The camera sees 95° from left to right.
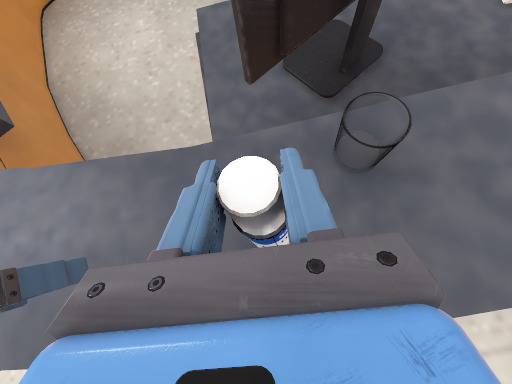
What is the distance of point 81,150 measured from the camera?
179.0cm

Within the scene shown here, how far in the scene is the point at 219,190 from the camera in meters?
0.126

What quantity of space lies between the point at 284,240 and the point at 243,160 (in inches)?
3.88

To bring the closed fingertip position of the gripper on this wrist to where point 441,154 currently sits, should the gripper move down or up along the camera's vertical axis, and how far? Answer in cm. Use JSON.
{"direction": "up", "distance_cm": 4.5}

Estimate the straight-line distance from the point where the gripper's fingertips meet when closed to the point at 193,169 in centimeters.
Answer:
27.0

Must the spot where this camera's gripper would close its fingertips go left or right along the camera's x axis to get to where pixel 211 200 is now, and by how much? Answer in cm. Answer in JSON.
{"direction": "left", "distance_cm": 1.9}

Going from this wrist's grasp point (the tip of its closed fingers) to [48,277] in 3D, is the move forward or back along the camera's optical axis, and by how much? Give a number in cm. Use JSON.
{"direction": "forward", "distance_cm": 8.4}

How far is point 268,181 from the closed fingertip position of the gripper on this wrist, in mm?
32

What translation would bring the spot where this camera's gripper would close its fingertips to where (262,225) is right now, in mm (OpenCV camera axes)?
(7, 32, -16)

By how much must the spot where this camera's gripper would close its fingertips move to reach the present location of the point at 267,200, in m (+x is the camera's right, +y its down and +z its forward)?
(0.009, 0.017, -0.033)

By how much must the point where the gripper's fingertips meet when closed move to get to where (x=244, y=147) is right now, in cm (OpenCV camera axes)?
(-1.7, -6.4, 24.8)

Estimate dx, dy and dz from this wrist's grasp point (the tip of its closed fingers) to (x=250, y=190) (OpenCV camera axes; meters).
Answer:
(0.000, 0.012, -0.030)

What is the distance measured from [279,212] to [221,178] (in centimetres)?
3.9

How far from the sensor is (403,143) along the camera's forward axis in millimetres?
368

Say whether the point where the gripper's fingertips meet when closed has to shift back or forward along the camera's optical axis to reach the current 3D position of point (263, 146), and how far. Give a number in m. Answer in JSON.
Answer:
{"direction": "forward", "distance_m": 0.244}

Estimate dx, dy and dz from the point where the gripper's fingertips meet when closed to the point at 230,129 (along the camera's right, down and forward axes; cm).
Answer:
(-6.5, -15.3, 46.4)

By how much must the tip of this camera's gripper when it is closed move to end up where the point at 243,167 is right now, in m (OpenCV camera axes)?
(-0.004, -0.001, -0.024)

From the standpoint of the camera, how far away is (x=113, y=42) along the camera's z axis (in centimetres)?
212.6

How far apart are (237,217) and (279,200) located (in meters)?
0.025

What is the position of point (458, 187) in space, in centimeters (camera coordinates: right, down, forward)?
(29.3, -0.7, 33.7)
